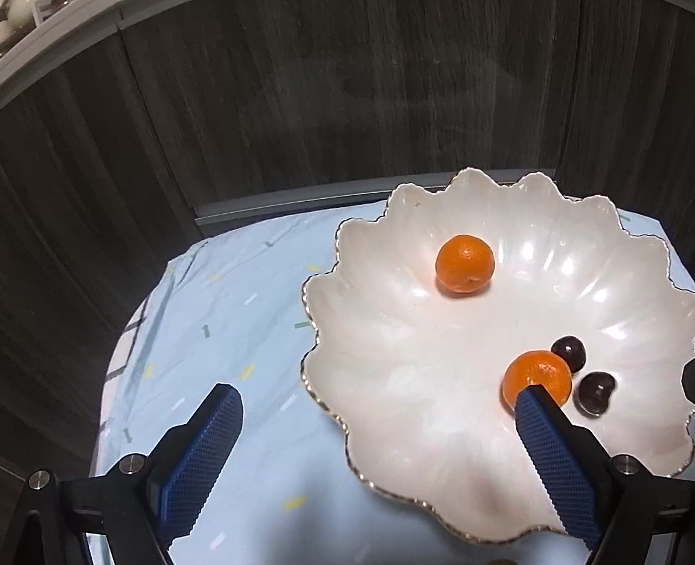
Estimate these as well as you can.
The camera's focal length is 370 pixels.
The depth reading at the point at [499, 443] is 21.2 cm.
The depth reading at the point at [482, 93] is 42.2 cm.
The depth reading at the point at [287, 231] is 39.5 cm.
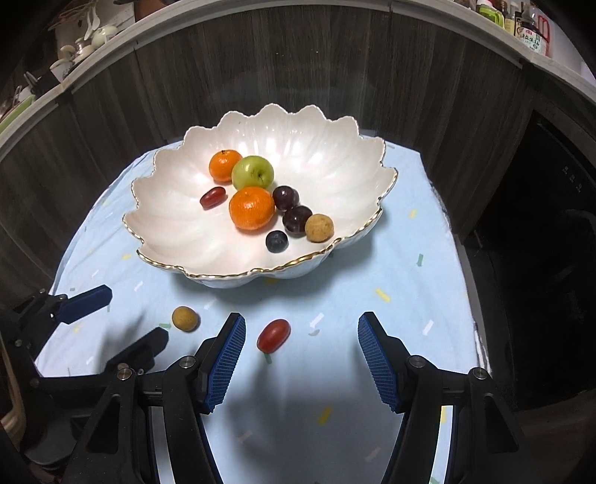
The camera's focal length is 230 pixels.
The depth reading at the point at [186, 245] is 22.2 cm.
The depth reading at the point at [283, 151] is 30.7 cm.
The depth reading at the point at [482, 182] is 51.2 cm.
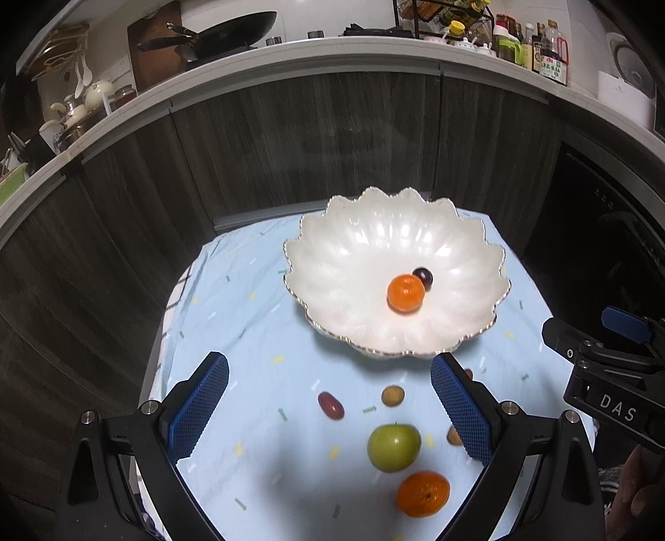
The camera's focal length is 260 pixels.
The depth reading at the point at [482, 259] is 30.9 cm.
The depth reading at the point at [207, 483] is 18.5 cm.
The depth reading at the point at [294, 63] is 36.1 cm.
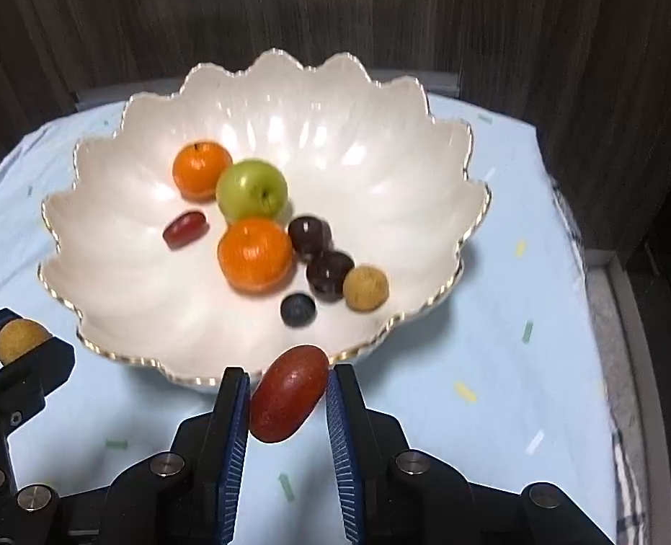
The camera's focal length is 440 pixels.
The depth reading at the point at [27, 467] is 21.0 cm.
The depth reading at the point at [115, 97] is 58.8 cm.
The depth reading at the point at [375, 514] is 6.9 cm.
